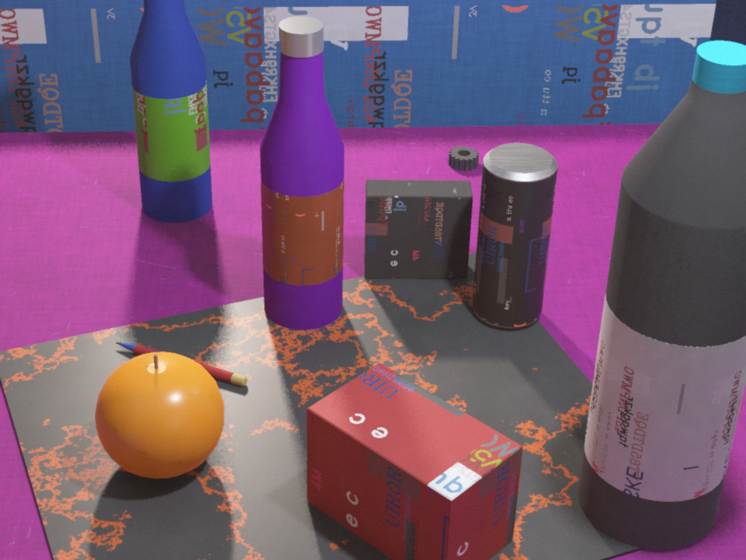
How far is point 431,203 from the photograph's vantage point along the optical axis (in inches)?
41.48

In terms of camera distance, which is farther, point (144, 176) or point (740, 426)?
point (144, 176)

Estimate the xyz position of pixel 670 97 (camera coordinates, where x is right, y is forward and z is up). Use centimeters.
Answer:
(31.1, 144.5, 19.1)

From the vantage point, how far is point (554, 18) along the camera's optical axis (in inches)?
54.55

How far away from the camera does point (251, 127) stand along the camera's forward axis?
1.43 metres

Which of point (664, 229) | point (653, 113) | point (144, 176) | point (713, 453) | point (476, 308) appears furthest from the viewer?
point (653, 113)

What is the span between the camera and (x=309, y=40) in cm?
92.0

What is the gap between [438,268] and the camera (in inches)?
42.79

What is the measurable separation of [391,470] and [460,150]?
1.675 feet

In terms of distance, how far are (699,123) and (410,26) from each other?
696 mm

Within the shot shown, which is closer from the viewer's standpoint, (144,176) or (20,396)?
(20,396)

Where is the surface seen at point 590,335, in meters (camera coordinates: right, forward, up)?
(0.163, 1.038, -0.042)

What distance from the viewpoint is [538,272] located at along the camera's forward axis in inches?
39.93

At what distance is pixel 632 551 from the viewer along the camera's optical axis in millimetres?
849

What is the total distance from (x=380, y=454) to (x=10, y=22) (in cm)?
74.1

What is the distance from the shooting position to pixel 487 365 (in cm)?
100.1

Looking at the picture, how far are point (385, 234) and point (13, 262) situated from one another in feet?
0.98
